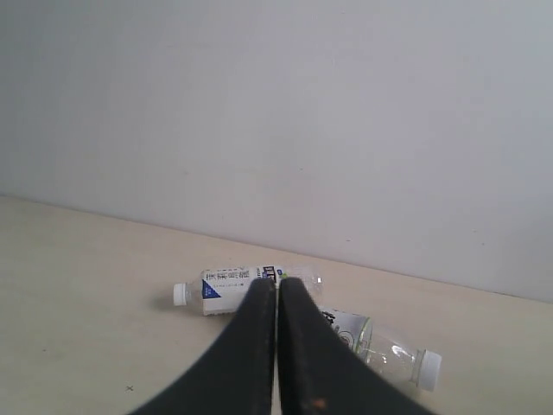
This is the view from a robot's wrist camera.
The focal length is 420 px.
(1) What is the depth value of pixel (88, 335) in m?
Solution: Approximately 0.560m.
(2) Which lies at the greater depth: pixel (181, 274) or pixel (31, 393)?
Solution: I think pixel (181, 274).
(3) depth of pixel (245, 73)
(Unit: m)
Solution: Looks like 0.717m.
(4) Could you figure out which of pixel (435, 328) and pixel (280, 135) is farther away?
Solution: Looks like pixel (280, 135).
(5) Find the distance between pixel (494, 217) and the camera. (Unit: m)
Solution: Roughly 0.666m.
